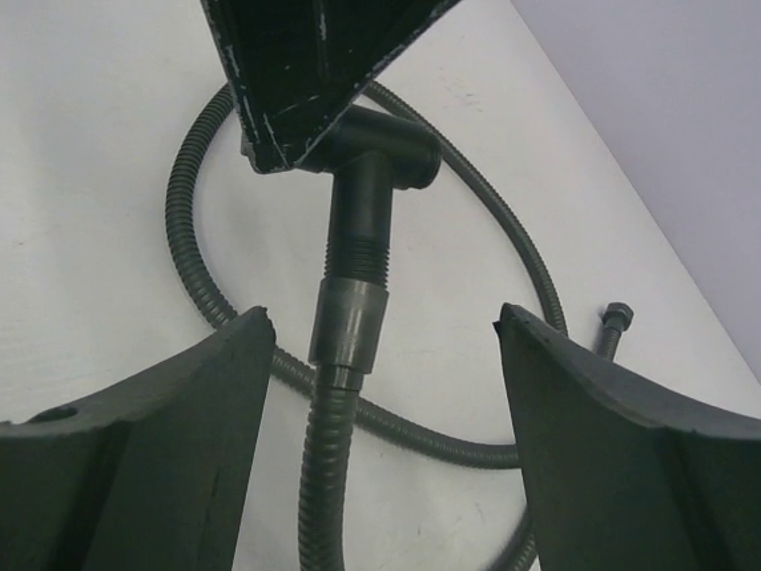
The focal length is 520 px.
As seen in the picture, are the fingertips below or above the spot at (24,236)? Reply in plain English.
The fingertips appear below the spot at (24,236) in the picture.

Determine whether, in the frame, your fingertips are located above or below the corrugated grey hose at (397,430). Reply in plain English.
The fingertips appear above the corrugated grey hose at (397,430) in the frame.

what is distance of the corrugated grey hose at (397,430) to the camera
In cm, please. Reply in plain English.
Close to 27.2 centimetres.

